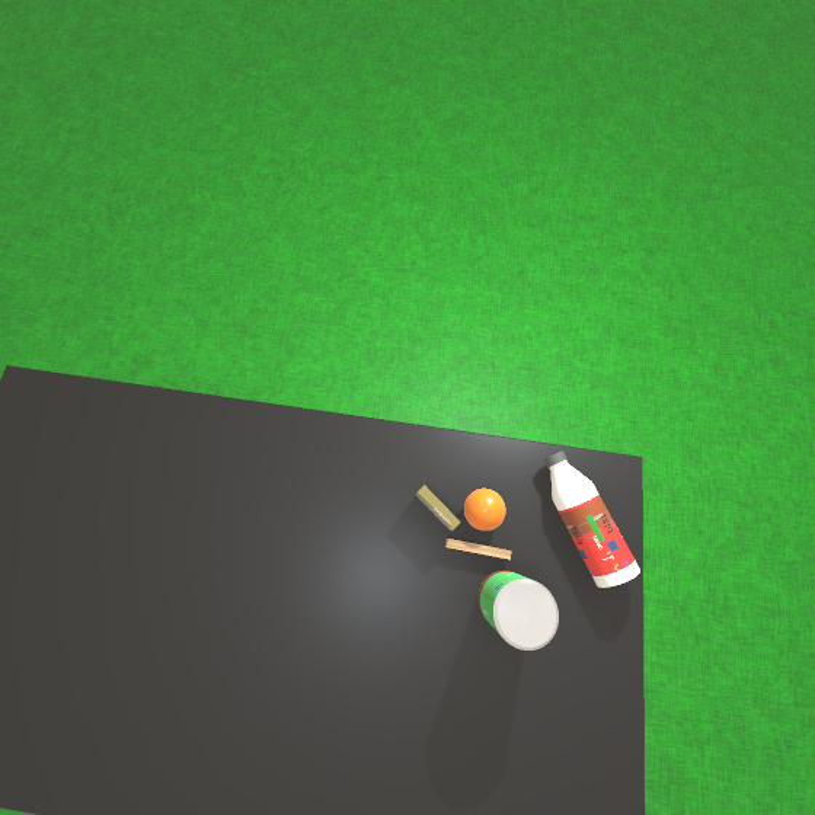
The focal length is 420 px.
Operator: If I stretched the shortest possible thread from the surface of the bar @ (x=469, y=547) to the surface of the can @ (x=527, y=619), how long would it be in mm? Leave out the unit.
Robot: 16
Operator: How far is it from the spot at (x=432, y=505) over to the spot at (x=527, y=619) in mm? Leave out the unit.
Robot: 171
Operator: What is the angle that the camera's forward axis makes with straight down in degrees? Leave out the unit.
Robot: 16
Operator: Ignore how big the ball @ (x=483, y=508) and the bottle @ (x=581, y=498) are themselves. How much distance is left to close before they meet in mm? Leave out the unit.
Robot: 69
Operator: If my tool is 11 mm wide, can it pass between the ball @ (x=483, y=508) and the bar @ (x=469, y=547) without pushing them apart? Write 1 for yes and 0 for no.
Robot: 1
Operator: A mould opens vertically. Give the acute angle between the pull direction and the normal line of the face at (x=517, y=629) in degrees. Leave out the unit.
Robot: 0
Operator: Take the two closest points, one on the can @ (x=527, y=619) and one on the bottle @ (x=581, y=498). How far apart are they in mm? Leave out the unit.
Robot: 79
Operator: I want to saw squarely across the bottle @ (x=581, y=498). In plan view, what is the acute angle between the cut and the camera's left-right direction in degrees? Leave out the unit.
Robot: 25
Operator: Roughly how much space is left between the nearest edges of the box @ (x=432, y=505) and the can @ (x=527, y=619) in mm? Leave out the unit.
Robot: 79
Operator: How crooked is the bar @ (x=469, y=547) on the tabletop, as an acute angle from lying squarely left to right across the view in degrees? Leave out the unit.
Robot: 11
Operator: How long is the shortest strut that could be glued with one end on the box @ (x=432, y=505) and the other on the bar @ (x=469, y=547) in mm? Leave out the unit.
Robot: 12
